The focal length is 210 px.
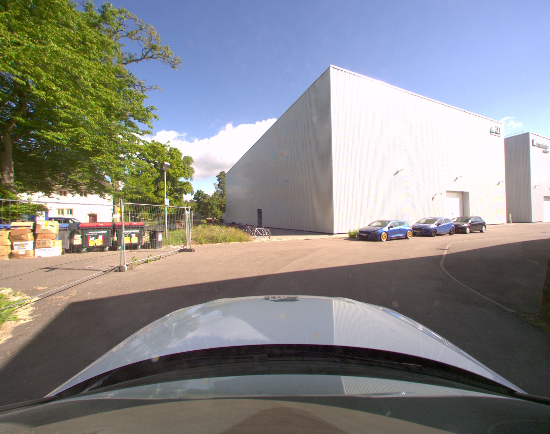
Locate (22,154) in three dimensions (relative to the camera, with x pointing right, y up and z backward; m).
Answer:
(-12.87, 3.16, -11.07)

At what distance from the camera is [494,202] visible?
94.1 feet

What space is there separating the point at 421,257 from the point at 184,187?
153 feet

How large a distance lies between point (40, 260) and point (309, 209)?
720 inches

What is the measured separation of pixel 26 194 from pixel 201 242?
865 cm

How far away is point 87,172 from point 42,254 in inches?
160

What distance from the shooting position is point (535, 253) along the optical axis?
7844 millimetres

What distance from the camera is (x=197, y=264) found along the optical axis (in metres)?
7.10

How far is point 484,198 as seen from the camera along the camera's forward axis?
27707 mm

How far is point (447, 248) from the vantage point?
1090 cm

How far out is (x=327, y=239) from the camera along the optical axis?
1494 centimetres

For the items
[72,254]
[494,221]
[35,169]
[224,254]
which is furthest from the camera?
[494,221]

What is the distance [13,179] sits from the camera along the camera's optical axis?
10193 millimetres

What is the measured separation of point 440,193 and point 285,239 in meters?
20.3

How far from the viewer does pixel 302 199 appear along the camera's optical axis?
22.7 metres

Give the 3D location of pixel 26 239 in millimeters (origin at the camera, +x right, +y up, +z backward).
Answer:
(-10396, -929, -9138)

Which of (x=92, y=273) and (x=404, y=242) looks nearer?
(x=92, y=273)

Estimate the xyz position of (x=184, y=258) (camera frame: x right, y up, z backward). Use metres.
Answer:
(-3.47, -1.55, -8.29)

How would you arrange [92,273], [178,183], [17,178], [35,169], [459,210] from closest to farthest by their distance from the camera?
[92,273] → [17,178] → [35,169] → [459,210] → [178,183]

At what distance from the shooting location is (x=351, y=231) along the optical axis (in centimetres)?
1589

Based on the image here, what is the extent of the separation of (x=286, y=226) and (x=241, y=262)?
19.3m

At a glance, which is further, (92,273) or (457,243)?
(457,243)

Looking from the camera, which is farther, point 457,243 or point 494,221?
point 494,221
